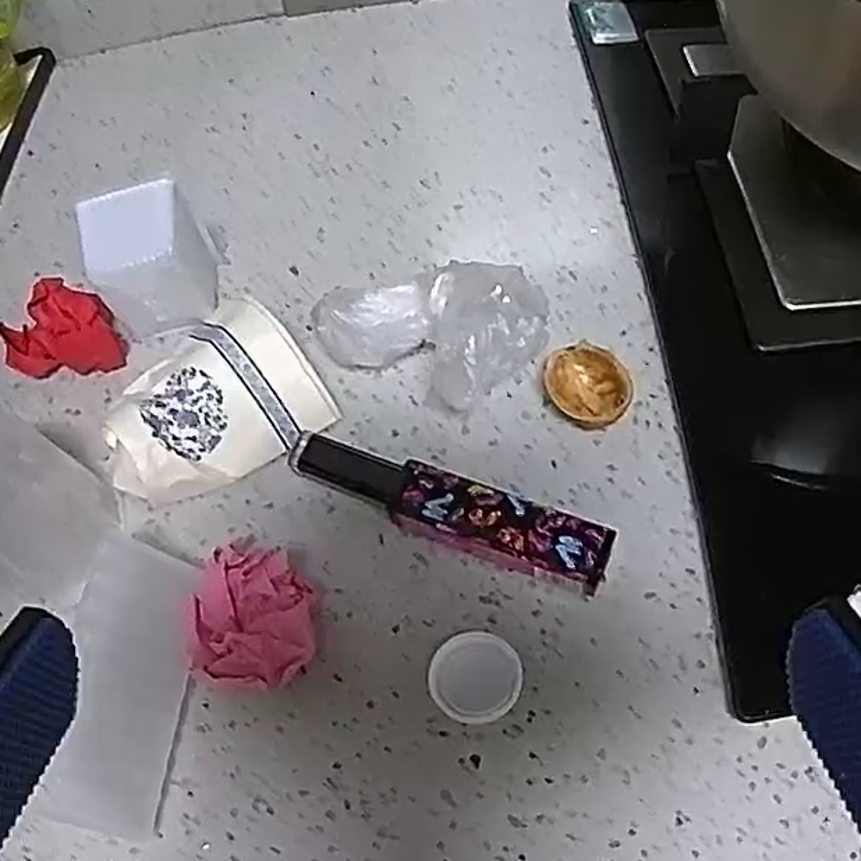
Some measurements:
**Suppose someone pokes the walnut shell so it slides right in the picture; does it go away from the centre or toward the centre of the frame?**
away from the centre

**If a pointer landed on the red paper wad when it was meant for the tipped paper cup, which direction would correct it, right or left?**
right

**If a laser pointer held at the tipped paper cup put its dot on the patterned dark tube, in which direction across the image was it shining, left or right?**
right

**If this photo were rotated 180 degrees, which would then sit nearer the bottom edge, the small white cap seen at <474, 679> or the red paper wad?**
the red paper wad

**Sorting by position in the frame with the highest in the image listed first, which of the patterned dark tube or the small white cap seen at <474, 679> comes first?**
the patterned dark tube

**Would pushing the walnut shell toward the crumpled pink paper ball send it rightward in this image?**
no

